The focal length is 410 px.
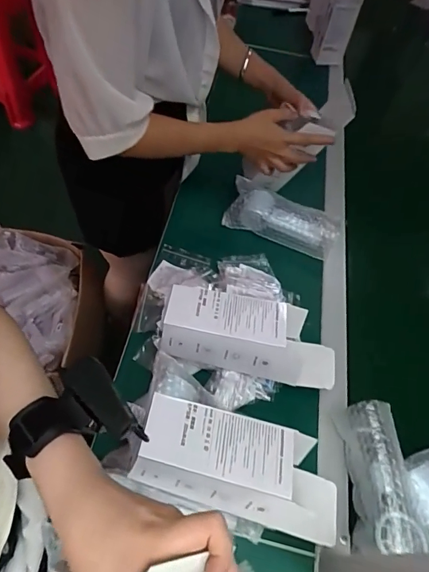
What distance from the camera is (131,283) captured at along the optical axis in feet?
3.303

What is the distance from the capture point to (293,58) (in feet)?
3.894

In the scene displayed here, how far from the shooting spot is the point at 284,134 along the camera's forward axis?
688 millimetres

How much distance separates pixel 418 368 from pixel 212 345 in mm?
760

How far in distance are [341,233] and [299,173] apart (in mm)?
133

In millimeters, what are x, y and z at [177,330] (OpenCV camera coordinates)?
(-51, 58, 547)

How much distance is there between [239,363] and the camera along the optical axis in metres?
0.574

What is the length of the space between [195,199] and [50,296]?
0.461m

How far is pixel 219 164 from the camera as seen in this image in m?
0.796

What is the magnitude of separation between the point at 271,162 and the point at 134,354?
404mm

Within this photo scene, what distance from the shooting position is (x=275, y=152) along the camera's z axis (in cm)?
70.2

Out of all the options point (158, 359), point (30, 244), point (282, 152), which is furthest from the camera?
point (30, 244)

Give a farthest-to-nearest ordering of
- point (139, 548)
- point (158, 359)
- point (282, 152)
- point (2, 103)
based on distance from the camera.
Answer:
point (2, 103), point (282, 152), point (158, 359), point (139, 548)

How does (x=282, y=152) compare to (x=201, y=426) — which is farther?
(x=282, y=152)

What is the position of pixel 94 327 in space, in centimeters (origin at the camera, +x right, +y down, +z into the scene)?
(-34.0, 11.7, 114.4)

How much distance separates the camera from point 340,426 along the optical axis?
59.7 cm

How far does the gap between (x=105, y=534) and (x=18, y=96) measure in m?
2.001

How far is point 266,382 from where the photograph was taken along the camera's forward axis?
0.604 m

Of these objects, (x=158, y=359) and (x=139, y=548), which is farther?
(x=158, y=359)

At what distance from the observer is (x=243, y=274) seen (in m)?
0.693

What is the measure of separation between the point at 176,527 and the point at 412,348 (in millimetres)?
1012

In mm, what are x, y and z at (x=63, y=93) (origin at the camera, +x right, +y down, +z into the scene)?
(-192, -244, 496)

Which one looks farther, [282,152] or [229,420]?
[282,152]
